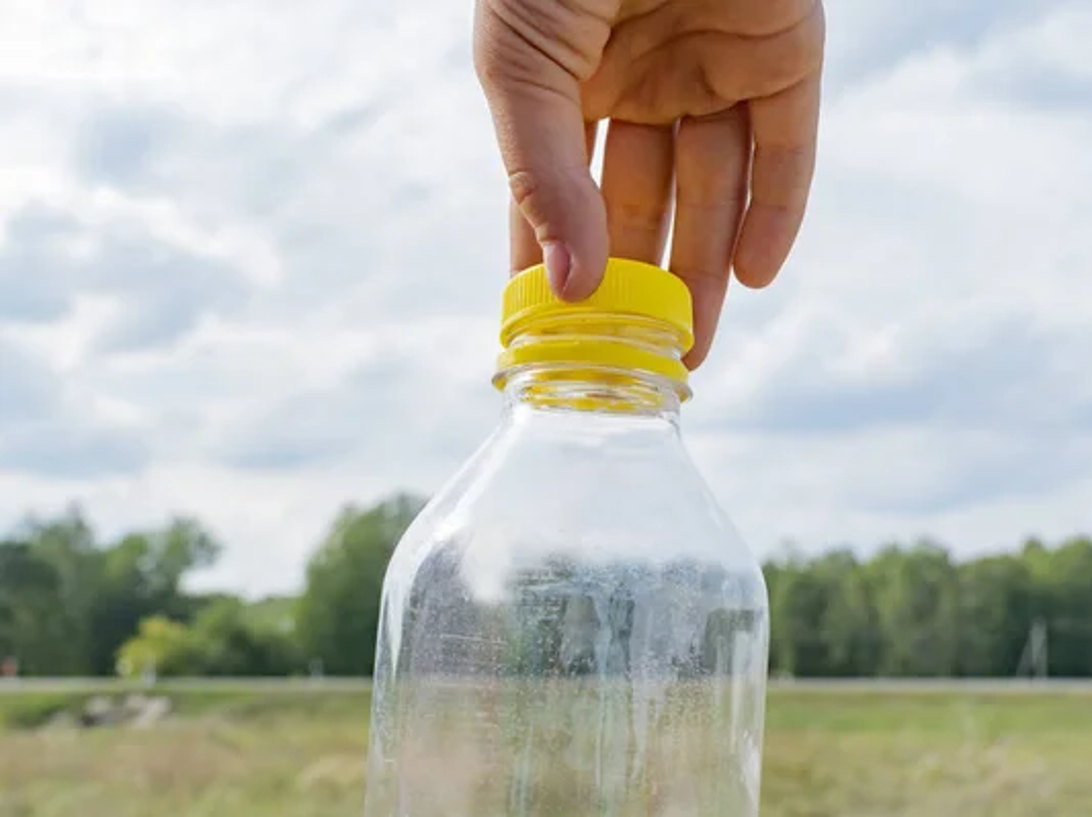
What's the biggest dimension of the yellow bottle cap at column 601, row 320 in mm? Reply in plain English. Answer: About 40 mm.
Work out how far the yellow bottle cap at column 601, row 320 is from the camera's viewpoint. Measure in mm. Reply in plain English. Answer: It's roughly 369 mm from the lens.
